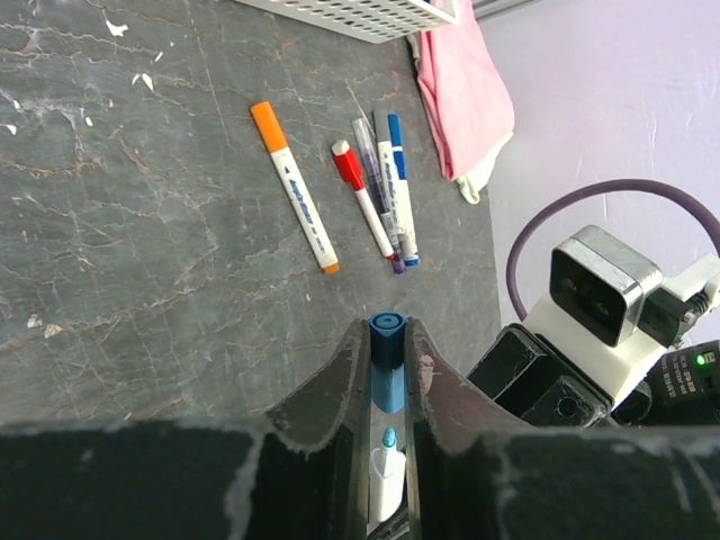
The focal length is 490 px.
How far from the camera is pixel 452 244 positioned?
1.922 feet

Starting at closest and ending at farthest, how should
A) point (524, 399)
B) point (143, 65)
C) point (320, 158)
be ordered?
point (524, 399) < point (143, 65) < point (320, 158)

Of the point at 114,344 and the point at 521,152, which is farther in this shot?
the point at 521,152

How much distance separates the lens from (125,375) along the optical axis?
22.0 centimetres

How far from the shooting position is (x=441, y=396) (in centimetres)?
8.6

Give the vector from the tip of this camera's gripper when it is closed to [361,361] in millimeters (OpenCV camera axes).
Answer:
(-8, 2, -38)

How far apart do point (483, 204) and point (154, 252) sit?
556 mm

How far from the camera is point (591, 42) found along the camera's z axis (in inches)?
28.24

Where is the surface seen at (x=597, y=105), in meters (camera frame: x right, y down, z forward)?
(0.359, -0.249, 0.707)

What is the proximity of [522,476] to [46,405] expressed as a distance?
0.691 feet

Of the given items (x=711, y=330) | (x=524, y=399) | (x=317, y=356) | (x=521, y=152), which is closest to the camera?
(x=524, y=399)

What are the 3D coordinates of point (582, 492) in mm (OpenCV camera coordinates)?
(14, 14, 30)

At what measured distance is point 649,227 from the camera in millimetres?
661

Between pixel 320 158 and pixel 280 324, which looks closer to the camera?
pixel 280 324

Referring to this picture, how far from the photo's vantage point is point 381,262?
428 mm

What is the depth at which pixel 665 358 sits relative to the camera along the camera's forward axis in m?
0.256

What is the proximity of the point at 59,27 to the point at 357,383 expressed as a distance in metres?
0.213

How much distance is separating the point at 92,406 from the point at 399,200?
12.03 inches

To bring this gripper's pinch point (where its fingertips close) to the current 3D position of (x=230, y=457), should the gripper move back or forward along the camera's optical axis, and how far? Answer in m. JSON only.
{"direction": "back", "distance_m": 0.116}

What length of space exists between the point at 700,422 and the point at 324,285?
9.47 inches

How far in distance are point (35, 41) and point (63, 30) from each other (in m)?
0.015

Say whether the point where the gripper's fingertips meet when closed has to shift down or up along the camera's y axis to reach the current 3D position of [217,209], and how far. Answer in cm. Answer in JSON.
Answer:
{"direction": "up", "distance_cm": 5.3}

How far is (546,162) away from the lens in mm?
741

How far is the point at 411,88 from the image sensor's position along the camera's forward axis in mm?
531

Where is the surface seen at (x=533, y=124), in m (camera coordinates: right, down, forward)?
(0.277, -0.232, 0.755)

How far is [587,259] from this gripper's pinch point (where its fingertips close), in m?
0.107

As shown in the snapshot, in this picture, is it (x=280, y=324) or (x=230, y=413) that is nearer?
(x=230, y=413)
